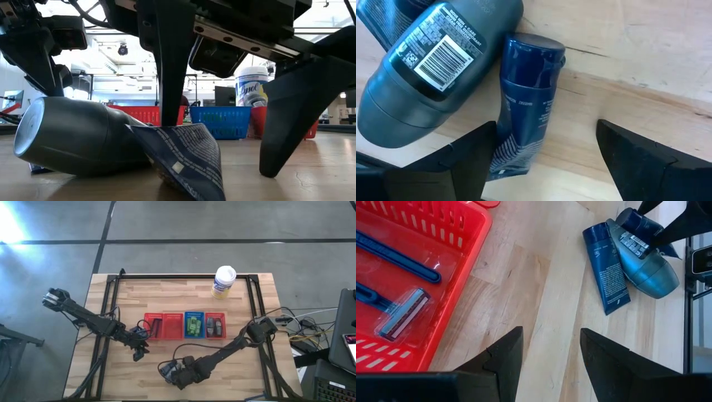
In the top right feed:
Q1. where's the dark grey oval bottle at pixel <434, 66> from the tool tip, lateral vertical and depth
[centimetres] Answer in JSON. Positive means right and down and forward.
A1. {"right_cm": -5.5, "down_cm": -4.1, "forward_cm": -1.4}

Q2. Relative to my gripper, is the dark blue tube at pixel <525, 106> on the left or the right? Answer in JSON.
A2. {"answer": "left"}

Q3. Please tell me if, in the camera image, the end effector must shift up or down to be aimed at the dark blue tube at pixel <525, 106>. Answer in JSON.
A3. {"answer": "up"}

